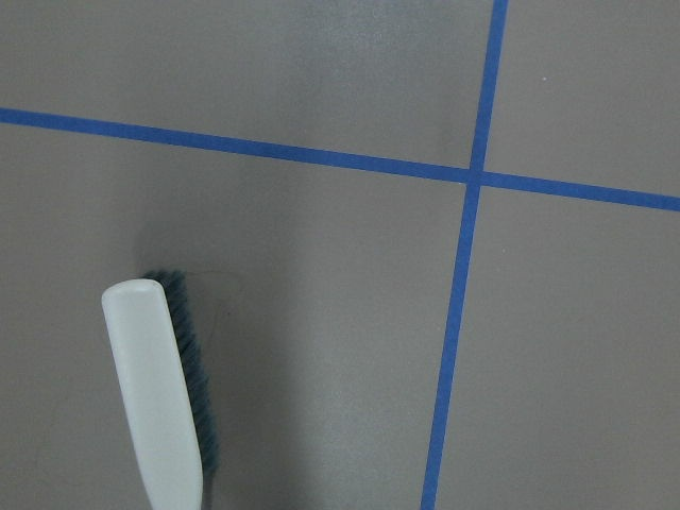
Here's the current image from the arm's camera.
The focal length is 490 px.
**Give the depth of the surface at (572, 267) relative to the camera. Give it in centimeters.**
34.9 centimeters

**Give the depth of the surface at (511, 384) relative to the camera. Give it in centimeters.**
35.4 centimeters

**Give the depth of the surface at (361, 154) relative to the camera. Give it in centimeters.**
34.2 centimeters

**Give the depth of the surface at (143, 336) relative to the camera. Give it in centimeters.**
31.2 centimeters

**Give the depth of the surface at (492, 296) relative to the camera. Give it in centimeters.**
34.9 centimeters

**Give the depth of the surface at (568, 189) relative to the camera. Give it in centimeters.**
34.6 centimeters

